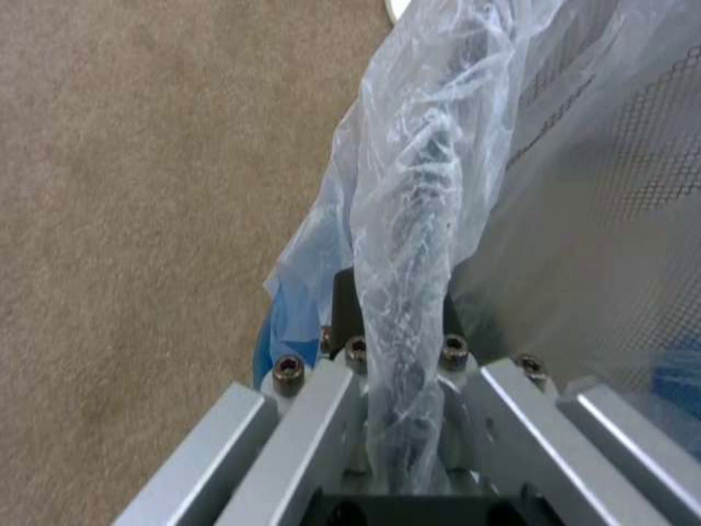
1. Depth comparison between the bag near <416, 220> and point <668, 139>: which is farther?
point <668, 139>
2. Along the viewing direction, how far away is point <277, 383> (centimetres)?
9.7
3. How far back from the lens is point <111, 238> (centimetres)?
38.6
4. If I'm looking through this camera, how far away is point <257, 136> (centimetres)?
45.5
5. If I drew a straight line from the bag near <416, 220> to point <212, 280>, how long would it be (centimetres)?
34.1
